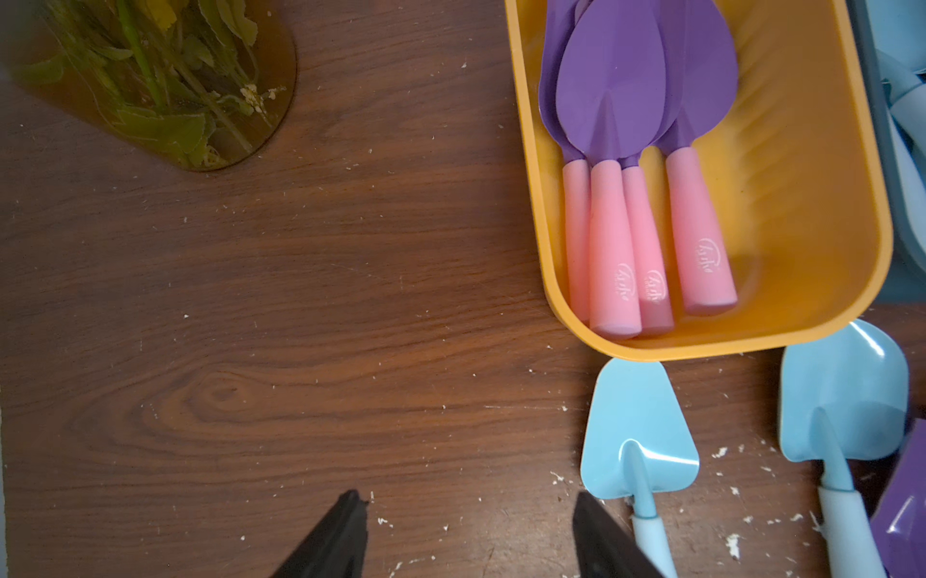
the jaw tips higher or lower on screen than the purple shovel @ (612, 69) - Lower
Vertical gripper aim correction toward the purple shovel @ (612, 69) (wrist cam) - Up
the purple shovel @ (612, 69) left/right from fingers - Right: 92 millimeters
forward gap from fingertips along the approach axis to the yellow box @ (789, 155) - 146 millimeters
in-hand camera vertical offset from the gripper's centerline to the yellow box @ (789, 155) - Up: 75 millimeters
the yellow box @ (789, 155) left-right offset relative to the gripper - Right: 193 millimeters
